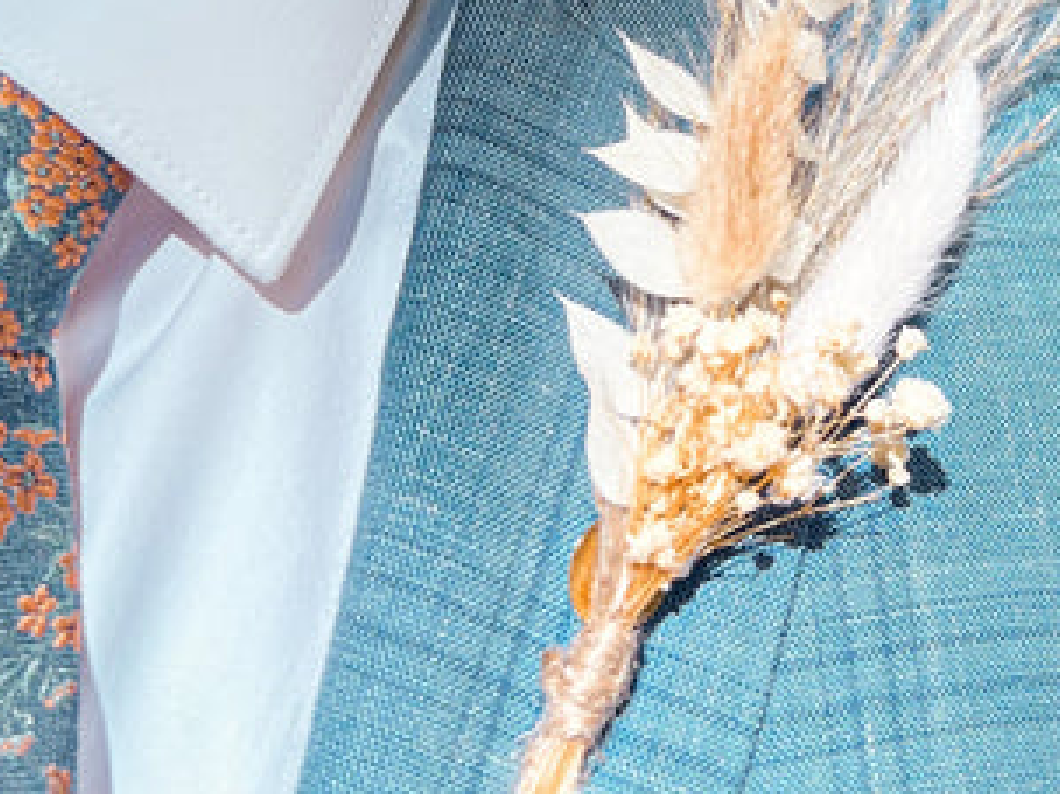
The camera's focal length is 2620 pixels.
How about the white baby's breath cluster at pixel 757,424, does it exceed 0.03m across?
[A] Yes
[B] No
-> A
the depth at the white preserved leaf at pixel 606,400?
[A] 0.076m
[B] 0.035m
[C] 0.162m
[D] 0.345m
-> D
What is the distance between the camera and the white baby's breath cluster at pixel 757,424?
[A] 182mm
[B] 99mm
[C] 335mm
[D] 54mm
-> C
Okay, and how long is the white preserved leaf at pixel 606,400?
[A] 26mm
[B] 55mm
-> A
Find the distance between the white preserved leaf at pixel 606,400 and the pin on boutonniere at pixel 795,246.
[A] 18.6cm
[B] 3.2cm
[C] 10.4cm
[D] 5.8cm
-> B
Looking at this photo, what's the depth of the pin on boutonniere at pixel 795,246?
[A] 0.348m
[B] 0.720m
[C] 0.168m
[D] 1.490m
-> A
